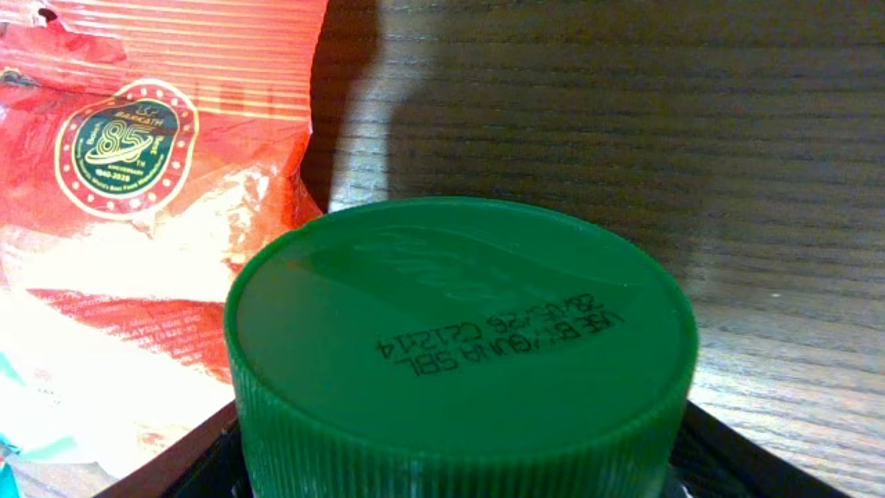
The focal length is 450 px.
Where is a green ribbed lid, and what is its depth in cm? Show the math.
Location: (457, 332)
Edge pixels: (228, 347), (697, 347)
Size in the image = 697 - 228 = 469 px
Real size: about 6.4 cm
Distance from the camera = focal length * real size / size in the image = 450 * 6.4 / 469 = 6.1 cm
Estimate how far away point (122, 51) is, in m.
0.08
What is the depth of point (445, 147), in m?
0.09
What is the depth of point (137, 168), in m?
0.08
